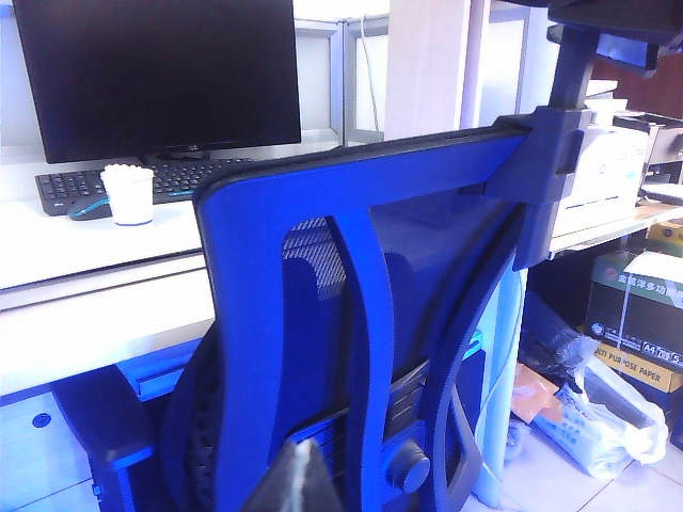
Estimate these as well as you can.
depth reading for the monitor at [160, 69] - 102.0 centimeters
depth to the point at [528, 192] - 38.7 centimeters
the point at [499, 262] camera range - 52.1 centimeters
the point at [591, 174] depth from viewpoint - 103.3 centimeters
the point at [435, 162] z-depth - 33.9 centimeters
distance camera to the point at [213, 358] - 49.9 centimeters
